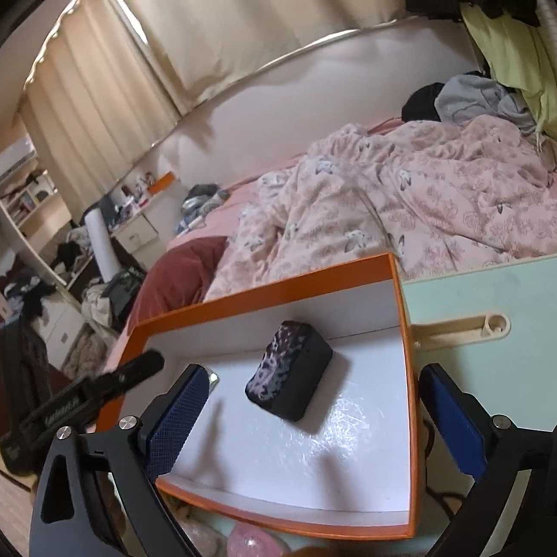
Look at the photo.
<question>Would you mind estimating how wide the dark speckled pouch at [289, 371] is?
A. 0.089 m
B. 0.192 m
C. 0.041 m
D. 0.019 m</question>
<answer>C. 0.041 m</answer>
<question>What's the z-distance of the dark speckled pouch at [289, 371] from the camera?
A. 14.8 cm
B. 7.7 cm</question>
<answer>A. 14.8 cm</answer>
